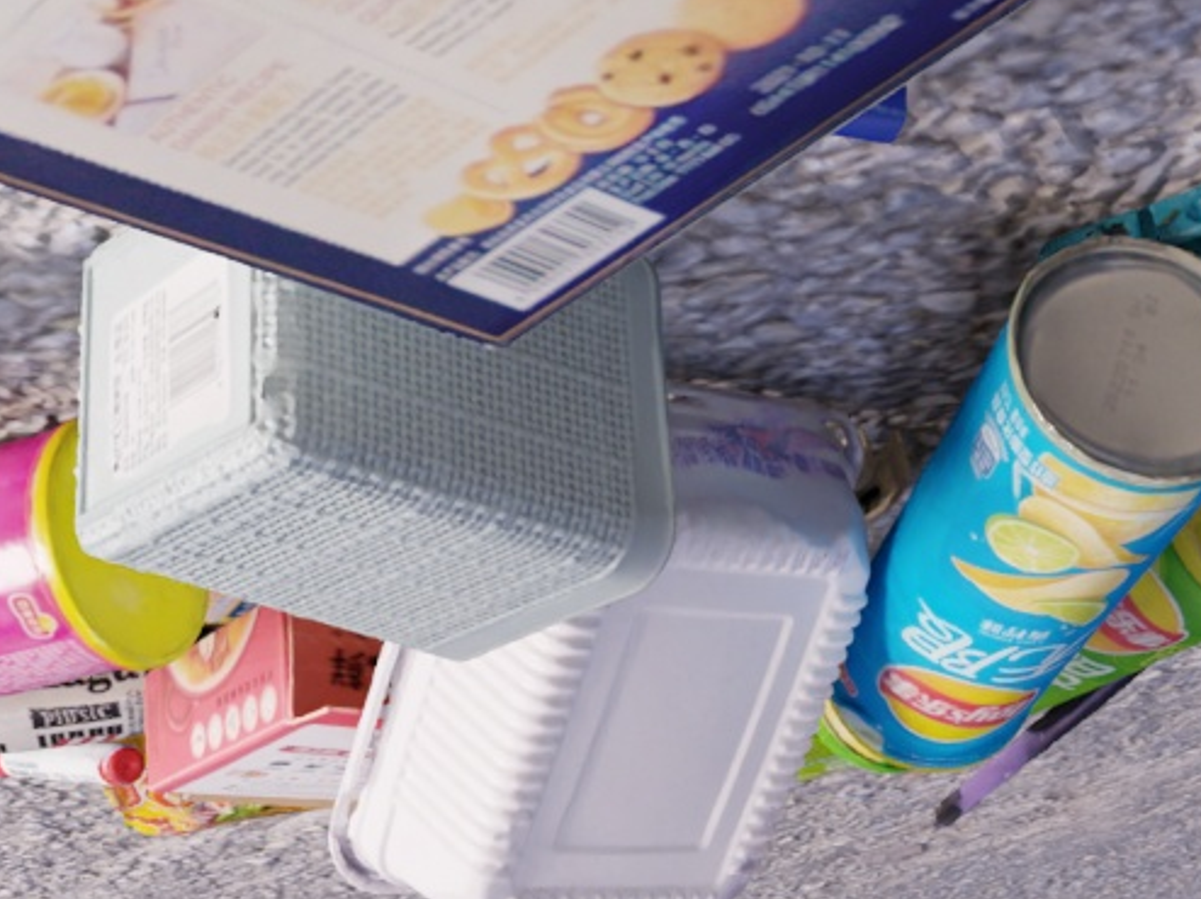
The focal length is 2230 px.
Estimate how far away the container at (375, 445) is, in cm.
52.0
